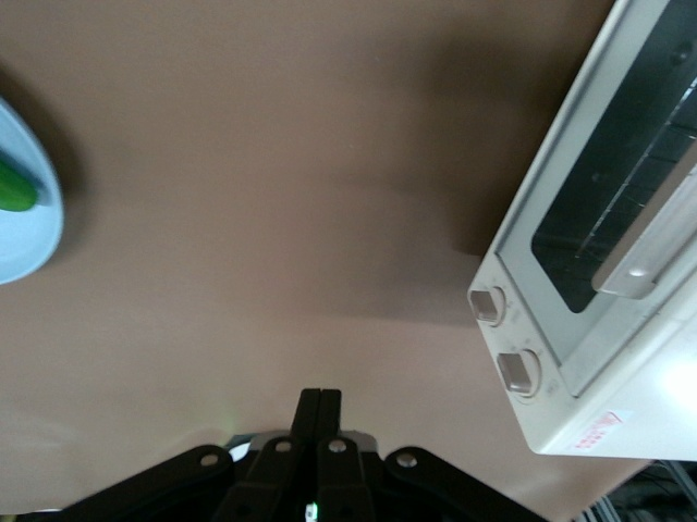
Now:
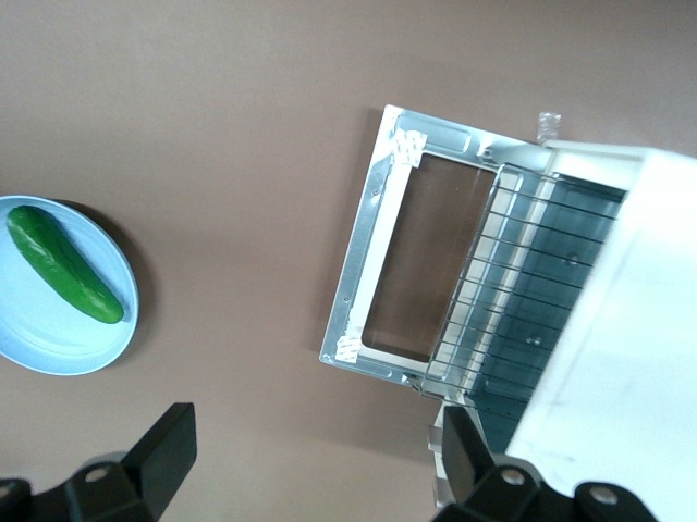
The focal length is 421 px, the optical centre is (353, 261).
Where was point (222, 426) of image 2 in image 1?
[212, 316]
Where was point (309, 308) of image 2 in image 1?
[309, 160]
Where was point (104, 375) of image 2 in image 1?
[39, 278]
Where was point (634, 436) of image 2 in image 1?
out of view
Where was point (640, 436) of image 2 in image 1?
out of view
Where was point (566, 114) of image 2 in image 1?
out of view
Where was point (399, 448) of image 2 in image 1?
[421, 313]
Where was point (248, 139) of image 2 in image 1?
out of view
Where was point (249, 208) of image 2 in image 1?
[200, 3]
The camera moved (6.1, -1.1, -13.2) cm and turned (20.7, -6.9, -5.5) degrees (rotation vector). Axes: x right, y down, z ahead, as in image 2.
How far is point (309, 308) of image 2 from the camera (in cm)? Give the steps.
Same point in image 1: (309, 160)
Lens distortion: small
With the camera's turn undone = (309, 160) rotated by (-20.7, 6.9, 5.5) degrees = (363, 313)
Parallax in x = 363 - 309 = 54 px
Pixels from centre = 363 - 353 = 10 px
Depth = (focal length * move right - pixels from centre * move ahead) / parallax = (421 * 6.1 - 10 * (-13.2)) / 54 = (2568.1 - (-132)) / 54 = 2700.1 / 54 = 50.0 cm
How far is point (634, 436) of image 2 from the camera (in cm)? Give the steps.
Same point in image 1: out of view, so can't triangulate
Depth ~ 29.0 cm
